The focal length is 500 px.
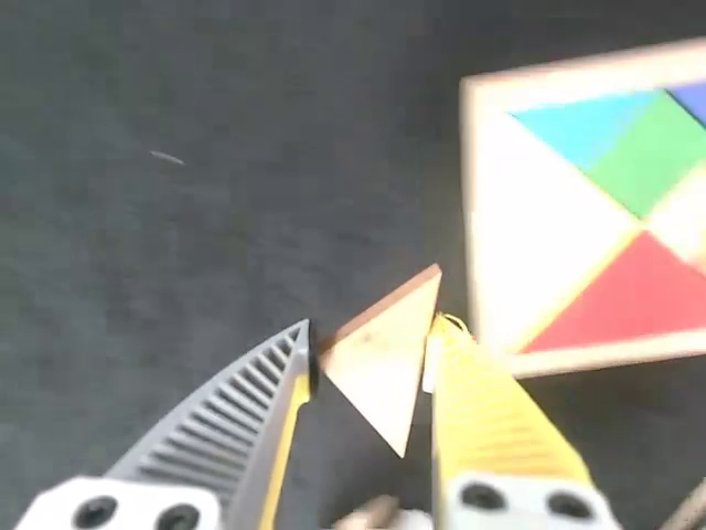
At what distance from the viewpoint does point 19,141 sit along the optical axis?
186 mm

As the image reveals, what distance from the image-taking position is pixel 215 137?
0.603 feet

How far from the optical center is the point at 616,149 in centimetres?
17.8

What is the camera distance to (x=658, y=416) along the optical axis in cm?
22.4

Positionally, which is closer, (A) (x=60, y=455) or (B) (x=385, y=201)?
(B) (x=385, y=201)

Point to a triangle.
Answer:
(386,366)

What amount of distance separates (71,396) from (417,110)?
0.195 meters

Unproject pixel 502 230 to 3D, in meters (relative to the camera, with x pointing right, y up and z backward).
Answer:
(0.061, 0.011, -0.189)

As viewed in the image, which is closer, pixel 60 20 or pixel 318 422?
pixel 60 20

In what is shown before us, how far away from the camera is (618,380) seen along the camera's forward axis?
21.6 centimetres

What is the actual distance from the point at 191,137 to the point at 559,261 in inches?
5.76

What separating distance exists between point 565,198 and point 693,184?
46 millimetres

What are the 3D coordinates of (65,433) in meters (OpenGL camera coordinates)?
(-0.129, -0.082, -0.236)

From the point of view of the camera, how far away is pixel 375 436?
9.23 inches

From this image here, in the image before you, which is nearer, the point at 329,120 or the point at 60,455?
the point at 329,120

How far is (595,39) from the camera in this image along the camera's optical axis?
0.168 meters

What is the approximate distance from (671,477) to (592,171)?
162 mm

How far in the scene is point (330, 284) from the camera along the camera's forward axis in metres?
0.206
